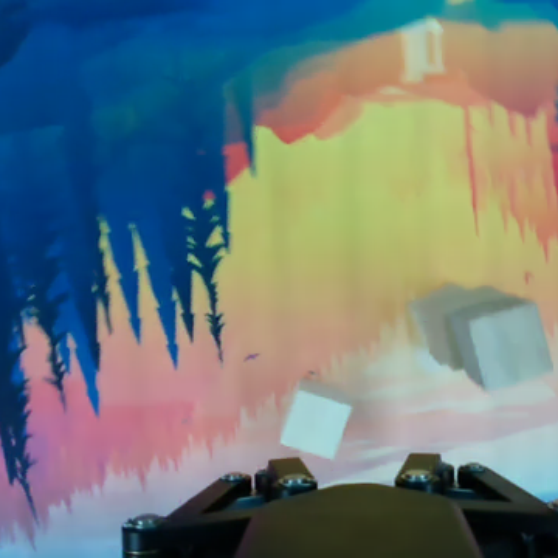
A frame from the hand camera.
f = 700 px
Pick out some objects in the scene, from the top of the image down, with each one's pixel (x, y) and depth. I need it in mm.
- white cube: [501, 343], 279 mm
- white cube: [320, 413], 365 mm

